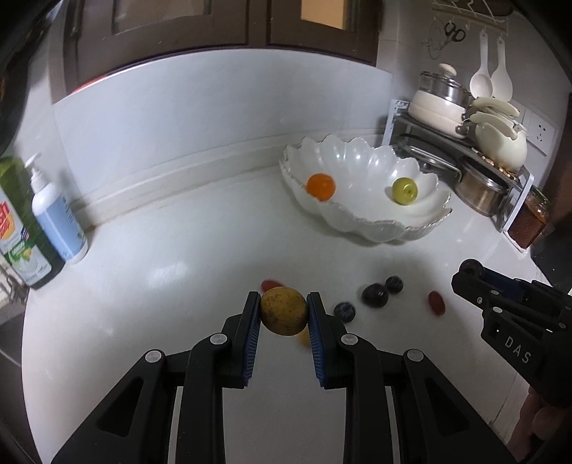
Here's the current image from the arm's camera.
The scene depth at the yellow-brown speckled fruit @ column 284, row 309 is 4.0 inches.
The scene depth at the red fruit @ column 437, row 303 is 8.0 inches.
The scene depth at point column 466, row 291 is 5.0 inches.
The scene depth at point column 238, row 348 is 2.8 inches.
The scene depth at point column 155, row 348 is 6.8 inches.
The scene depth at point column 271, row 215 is 12.7 inches.
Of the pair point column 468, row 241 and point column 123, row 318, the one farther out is point column 468, row 241.
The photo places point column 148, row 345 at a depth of 6.9 inches.
